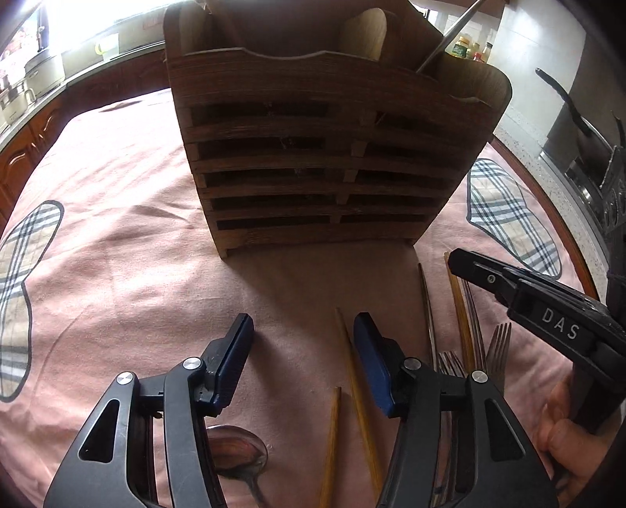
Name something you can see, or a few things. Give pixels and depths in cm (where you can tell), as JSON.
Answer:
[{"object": "slatted wooden utensil holder", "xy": [313, 156], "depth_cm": 9.2}, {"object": "spoon", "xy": [238, 453], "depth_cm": 7.5}, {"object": "stove", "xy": [585, 187]}]

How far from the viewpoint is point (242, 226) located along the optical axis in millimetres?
123

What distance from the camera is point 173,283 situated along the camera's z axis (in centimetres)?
12.6

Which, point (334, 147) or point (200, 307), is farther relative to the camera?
point (200, 307)

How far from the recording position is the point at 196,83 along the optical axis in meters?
0.057

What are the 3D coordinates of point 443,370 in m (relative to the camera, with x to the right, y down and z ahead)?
(0.085, 0.068, 0.115)

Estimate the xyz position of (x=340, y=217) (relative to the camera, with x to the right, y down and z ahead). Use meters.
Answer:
(0.022, -0.021, 0.130)

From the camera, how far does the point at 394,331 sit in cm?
12.7

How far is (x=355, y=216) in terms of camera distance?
0.131 meters

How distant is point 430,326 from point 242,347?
110 mm

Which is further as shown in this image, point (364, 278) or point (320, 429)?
point (364, 278)

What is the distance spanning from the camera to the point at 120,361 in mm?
95

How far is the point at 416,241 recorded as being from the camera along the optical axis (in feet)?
0.550

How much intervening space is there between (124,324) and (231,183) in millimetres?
100

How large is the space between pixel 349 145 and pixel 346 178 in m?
0.018

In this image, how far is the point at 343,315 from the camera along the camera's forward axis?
13.0 centimetres

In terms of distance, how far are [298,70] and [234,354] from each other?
105 mm

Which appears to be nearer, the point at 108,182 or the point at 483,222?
the point at 108,182
